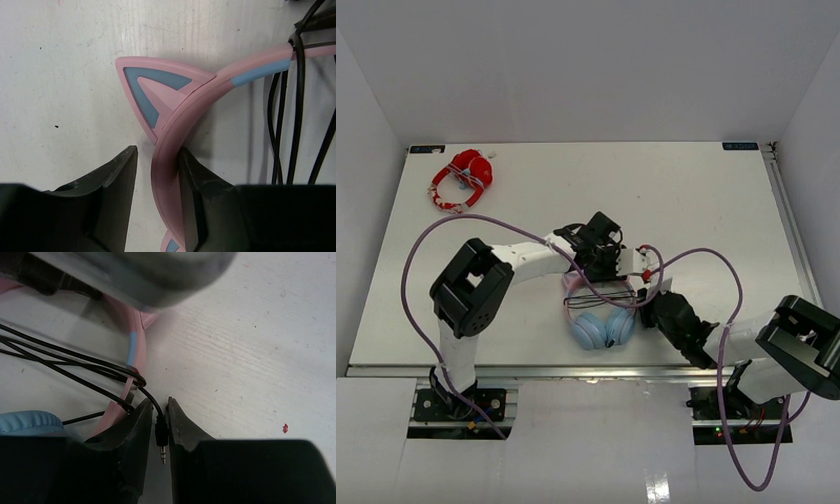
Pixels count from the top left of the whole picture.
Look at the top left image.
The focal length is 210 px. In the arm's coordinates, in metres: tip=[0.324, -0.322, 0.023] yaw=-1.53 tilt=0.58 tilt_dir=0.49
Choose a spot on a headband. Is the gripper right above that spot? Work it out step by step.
Headband: at (173, 131)
Where the gripper would land: (156, 151)
Offset right in the picture: about 0.017 m
Offset up in the picture: about 0.026 m
Picture right, in the arm's axes = (cos(yaw), sin(yaw)) = (cos(-1.53), sin(-1.53)) = (0.041, -0.999)
Picture up, in the arm's axes = (-sin(yaw), cos(yaw)) = (0.999, 0.041)
Move = offset right * picture right + offset up * picture up = 0.017 * (0.041, -0.999) + 0.026 * (0.999, 0.041) = (0.027, -0.016) m
Goal = tip + move = (0.324, -0.322) + (0.027, -0.016) = (0.351, -0.338) m
Length of the move = sqrt(0.027^2 + (-0.016)^2) = 0.031 m
Lined up (within 0.02 m)? 0.031 >= 0.02, so no
